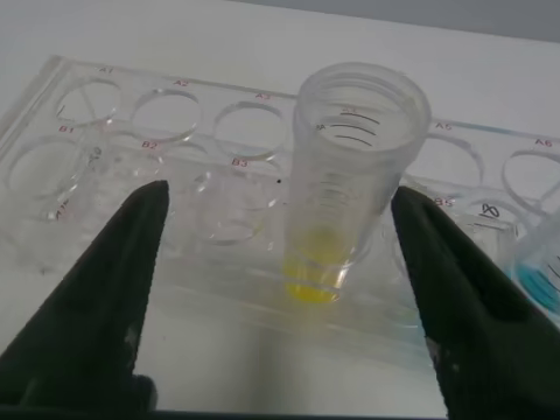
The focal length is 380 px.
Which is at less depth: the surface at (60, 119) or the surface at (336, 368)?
the surface at (336, 368)
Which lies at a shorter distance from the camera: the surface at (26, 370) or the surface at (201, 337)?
the surface at (26, 370)
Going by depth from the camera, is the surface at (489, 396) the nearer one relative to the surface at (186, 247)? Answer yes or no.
yes
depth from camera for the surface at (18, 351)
6.3 cm
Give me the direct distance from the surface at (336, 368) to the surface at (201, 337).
6.5 cm
